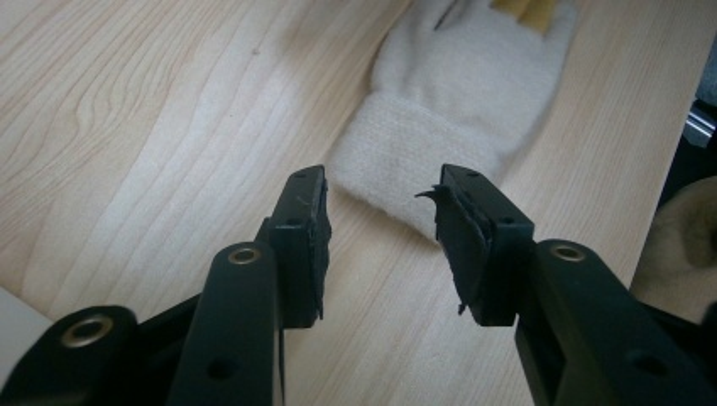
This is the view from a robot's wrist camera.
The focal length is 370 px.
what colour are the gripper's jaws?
black
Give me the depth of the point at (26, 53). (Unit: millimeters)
approx. 185 mm
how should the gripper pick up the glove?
pinch a fold of the cuff
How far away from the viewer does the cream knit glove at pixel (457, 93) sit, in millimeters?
approx. 176 mm
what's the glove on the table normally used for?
it's worn on a hand to keep it warm or protected.
